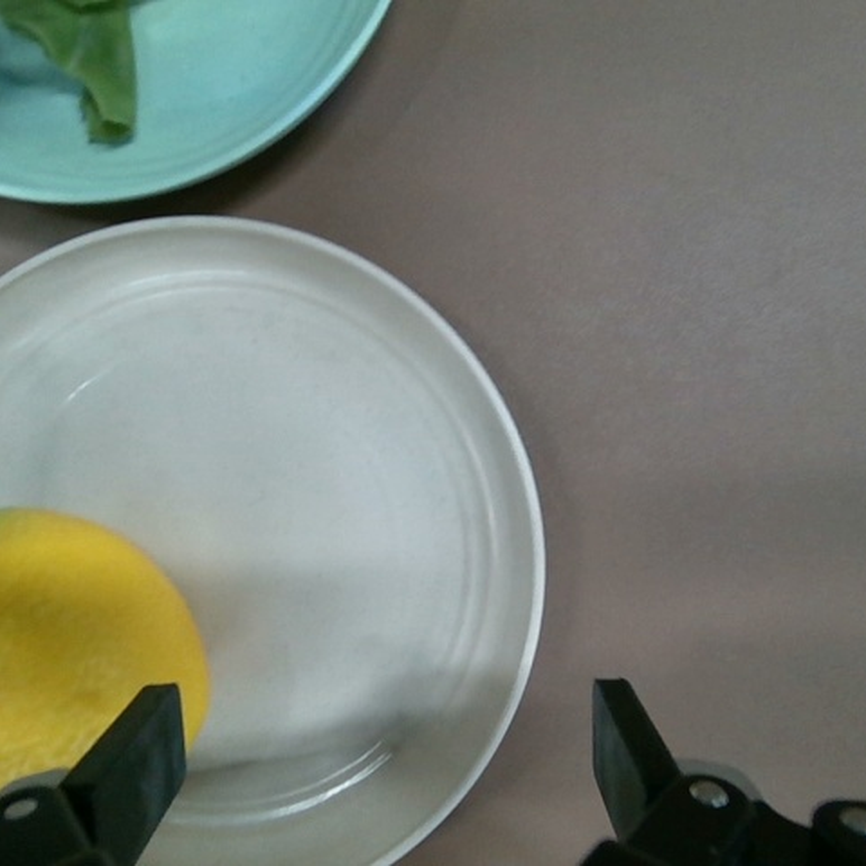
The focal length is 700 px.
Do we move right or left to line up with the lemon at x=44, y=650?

Left, as far as I can tell.

